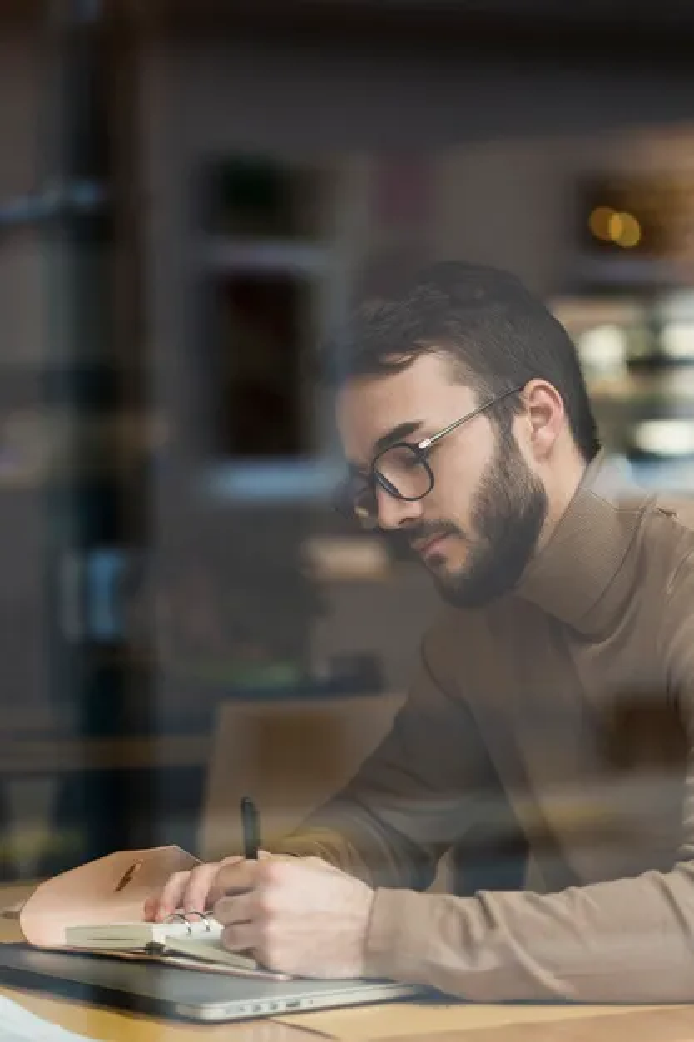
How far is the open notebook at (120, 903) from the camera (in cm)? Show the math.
Edge pixels: (28, 943), (288, 979)
Real size ≈ 19.9 cm
Size in pixels = sqrt((288 - 28)^2 + (979 - 943)^2) = 262 px
Focal length ≈ 2940 px
Distance from the camera = focal length * real size / size in pixels = 2940 * 19.9 / 262 = 223.3 cm
